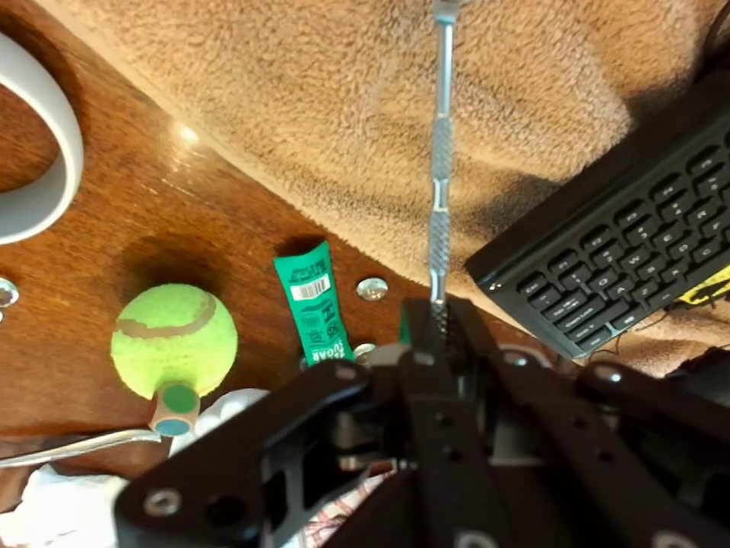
what is distance of the spatula handle located at x=440, y=153 to the camera
A rough figure will do. Looks like 0.16 metres.
what is distance of pixel x=595, y=127 to the camera
A rough figure will do. Looks like 0.27 metres.
what is distance of pixel x=65, y=58 to the camera
A rough figure will do. Looks like 0.21 metres.
what is distance of pixel x=316, y=222 to the camera
A rough figure will do. Looks like 0.30 metres.
what is distance of pixel x=471, y=363 to the camera
A rough figure will do. Looks like 0.14 metres.
